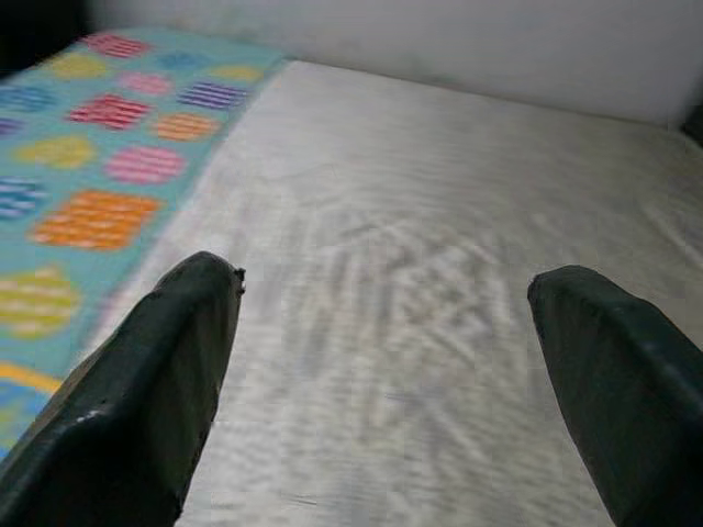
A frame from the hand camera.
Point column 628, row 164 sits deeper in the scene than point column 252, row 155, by 25.8 cm.
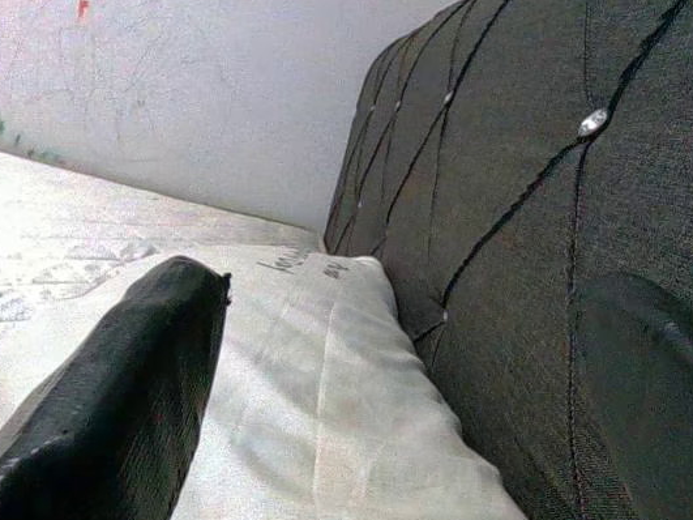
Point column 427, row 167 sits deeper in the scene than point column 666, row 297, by 50.1 cm.
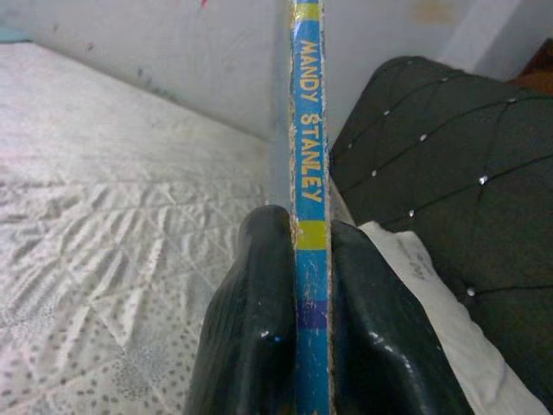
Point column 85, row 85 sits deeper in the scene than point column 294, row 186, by 106.8 cm.
